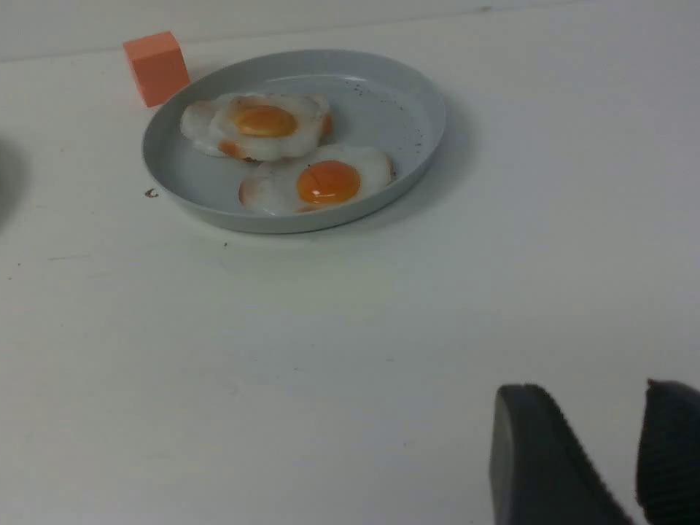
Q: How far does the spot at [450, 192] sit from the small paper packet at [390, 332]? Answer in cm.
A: no small paper packet in view
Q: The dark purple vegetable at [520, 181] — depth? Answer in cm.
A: no dark purple vegetable in this image
Q: need distance the spot at [175, 65] to the eggs at [316, 181]
Answer in cm.
A: about 16.5 cm
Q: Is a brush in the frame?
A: no
